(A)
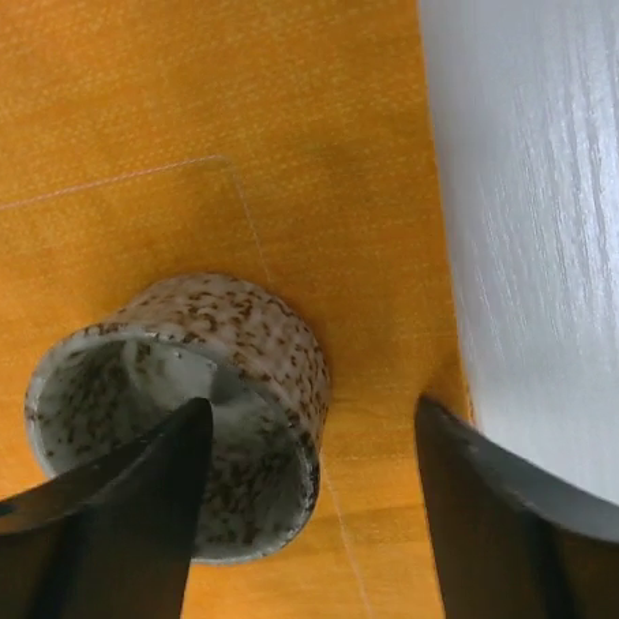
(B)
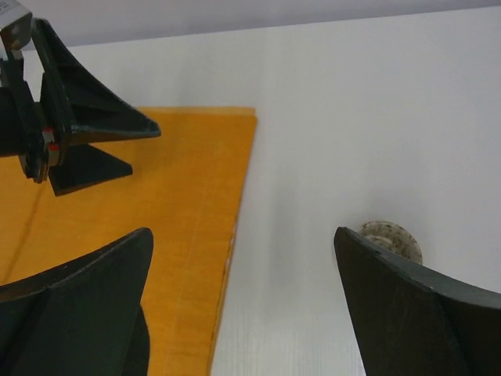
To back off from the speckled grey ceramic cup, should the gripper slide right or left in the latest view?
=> Left
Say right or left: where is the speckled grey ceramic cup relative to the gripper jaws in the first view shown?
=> Left
